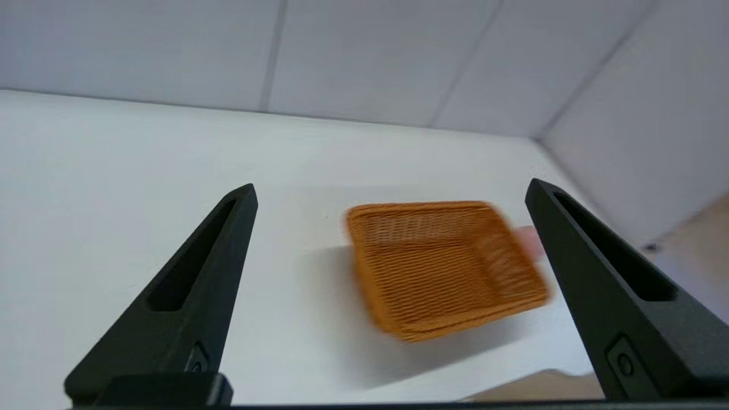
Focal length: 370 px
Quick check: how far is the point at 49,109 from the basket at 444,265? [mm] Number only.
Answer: 626
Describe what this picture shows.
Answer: An orange-brown woven basket sits on a white surface between two dark gripper fingers, with a pink object partly hidden behind it and pale panels in the background.
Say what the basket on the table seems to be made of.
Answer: The basket seems to be made of woven wicker or a wicker-like material.
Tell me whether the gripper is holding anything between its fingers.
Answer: No, the gripper's fingers are open and not holding anything.
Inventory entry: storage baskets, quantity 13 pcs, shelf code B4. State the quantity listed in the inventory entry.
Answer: 13 pcs
